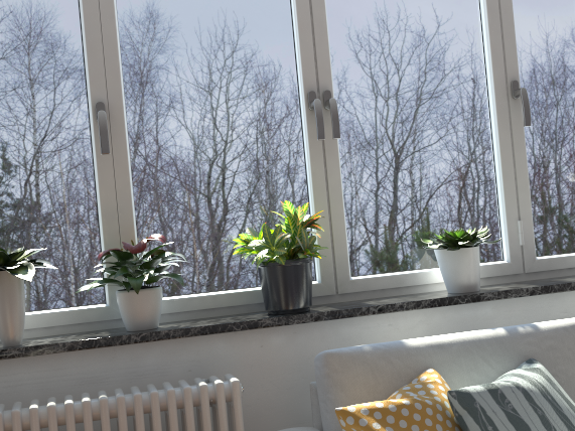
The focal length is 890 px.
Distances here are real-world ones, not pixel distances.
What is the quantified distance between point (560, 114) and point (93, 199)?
72.8 inches

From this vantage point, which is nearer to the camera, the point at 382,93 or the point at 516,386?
the point at 516,386

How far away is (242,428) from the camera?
8.89 feet

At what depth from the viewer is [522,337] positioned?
9.25 feet

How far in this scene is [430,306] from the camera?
307 centimetres

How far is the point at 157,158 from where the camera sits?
315 centimetres

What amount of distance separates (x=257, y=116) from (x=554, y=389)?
4.59ft

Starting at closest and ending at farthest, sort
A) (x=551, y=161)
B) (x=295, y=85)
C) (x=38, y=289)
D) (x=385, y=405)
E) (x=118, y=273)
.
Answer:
1. (x=385, y=405)
2. (x=118, y=273)
3. (x=38, y=289)
4. (x=295, y=85)
5. (x=551, y=161)

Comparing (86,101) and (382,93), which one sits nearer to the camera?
(86,101)

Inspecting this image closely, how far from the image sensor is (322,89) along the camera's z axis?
3.27 meters

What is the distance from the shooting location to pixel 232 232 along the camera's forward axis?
10.5 ft

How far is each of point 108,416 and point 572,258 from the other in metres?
1.91

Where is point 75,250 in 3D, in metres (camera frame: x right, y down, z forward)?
(-0.73, 0.12, 3.07)

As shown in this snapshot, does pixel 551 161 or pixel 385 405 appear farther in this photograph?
pixel 551 161

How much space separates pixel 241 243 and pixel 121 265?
43 cm

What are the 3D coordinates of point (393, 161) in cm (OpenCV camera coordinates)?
(40, -20, 337)

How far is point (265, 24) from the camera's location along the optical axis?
3264mm

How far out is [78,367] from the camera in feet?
9.24

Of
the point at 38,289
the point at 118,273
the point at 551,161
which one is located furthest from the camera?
the point at 551,161

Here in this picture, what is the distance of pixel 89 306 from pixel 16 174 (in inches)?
20.1

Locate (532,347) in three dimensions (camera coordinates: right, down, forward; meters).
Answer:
(0.77, 0.42, 2.81)

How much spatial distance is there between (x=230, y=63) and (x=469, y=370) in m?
1.37

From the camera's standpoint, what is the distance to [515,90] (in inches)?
135
